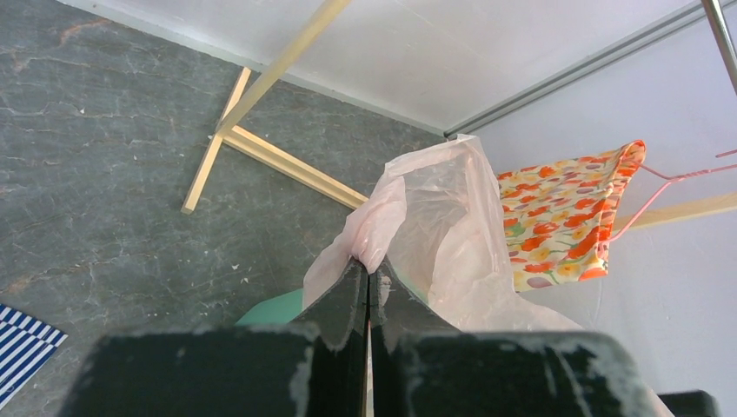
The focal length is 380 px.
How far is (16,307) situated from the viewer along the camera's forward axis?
0.385 meters

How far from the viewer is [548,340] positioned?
33 mm

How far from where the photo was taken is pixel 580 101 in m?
0.828

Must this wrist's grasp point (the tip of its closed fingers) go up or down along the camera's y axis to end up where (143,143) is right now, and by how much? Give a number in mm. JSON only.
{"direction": "up", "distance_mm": 109}

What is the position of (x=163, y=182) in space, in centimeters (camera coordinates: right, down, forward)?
(-28.9, -3.7, 51.3)

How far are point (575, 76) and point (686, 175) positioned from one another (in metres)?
0.303

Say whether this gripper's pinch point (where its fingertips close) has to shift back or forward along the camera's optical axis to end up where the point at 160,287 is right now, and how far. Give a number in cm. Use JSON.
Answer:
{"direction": "forward", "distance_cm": 32.6}

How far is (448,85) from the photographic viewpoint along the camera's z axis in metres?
0.842

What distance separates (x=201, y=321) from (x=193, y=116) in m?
0.300

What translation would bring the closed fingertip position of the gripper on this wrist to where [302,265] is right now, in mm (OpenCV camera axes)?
(-118, 74, 473)

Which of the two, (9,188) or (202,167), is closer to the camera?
(9,188)

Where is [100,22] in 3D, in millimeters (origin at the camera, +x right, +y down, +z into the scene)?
(-379, -259, 514)

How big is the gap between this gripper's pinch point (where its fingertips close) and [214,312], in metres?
0.439

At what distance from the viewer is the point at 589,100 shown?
812 mm

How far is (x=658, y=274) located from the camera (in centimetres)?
69.4

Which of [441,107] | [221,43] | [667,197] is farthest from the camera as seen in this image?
[441,107]

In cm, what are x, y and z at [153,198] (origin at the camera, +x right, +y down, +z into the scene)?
(-29.5, -1.5, 49.8)

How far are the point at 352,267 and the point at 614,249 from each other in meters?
0.798

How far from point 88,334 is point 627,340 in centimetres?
87.3

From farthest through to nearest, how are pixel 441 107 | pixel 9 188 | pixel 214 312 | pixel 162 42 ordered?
pixel 441 107 > pixel 162 42 > pixel 214 312 > pixel 9 188

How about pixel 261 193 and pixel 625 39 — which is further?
pixel 625 39

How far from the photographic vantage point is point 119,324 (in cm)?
43.7

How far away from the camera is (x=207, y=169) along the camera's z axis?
1.760 ft

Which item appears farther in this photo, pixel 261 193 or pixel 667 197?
pixel 667 197

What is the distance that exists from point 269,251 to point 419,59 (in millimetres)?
471

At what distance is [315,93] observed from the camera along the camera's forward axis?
750 millimetres

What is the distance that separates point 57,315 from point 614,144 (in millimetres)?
950
